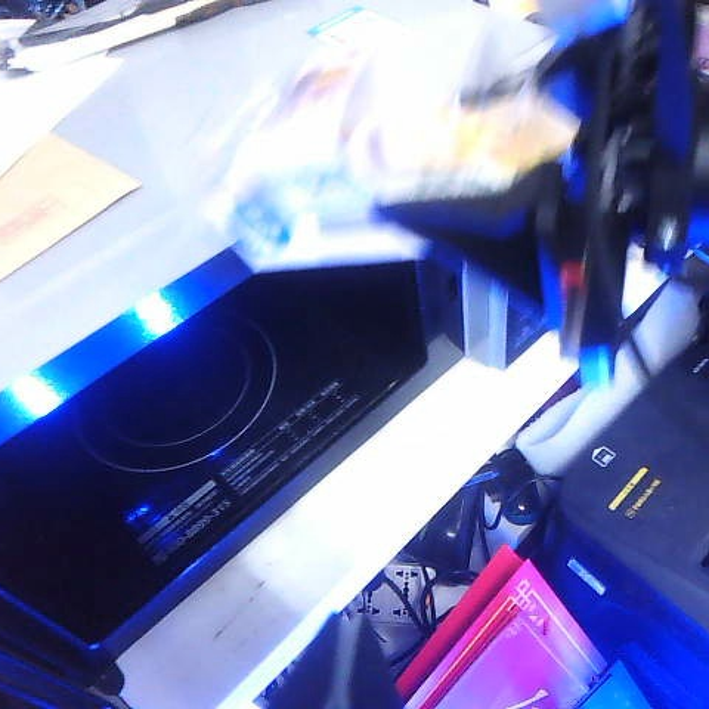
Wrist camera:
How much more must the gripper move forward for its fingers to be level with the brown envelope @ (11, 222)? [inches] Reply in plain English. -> The brown envelope @ (11, 222) is 10.0 in ahead.
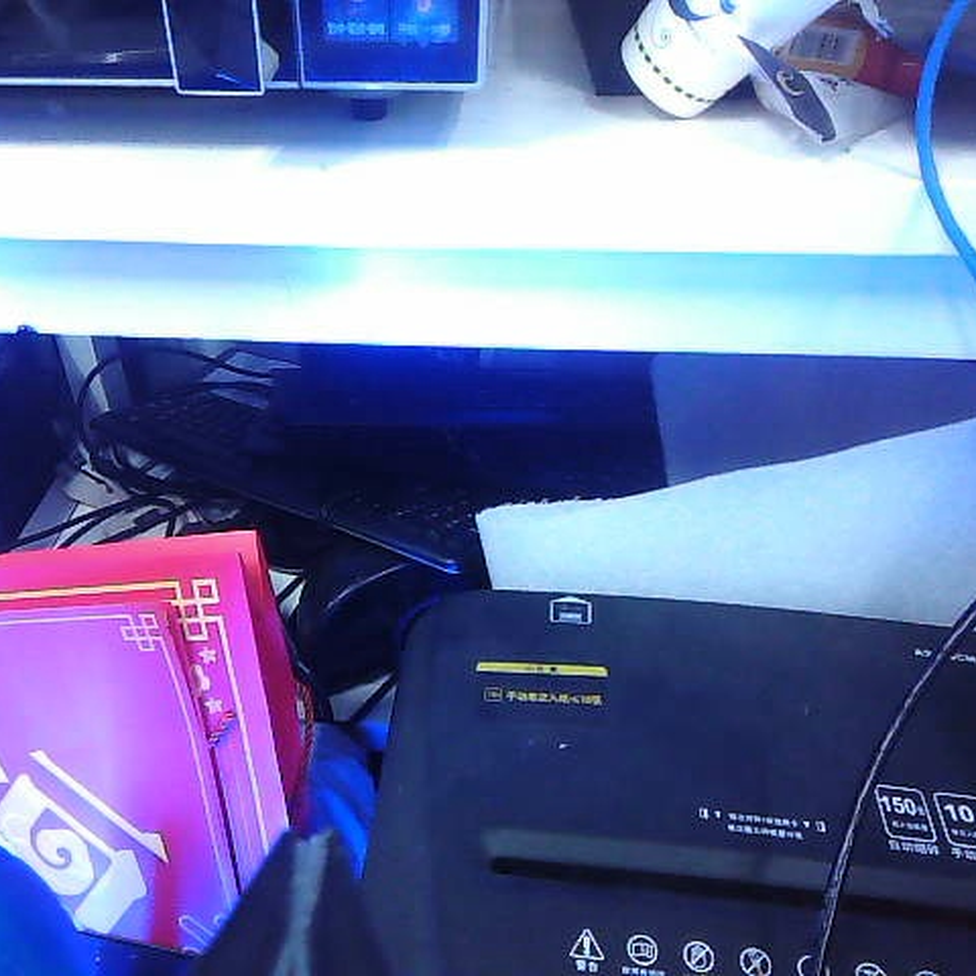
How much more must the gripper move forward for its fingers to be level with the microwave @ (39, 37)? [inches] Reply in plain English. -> The microwave @ (39, 37) is 16.0 in ahead.
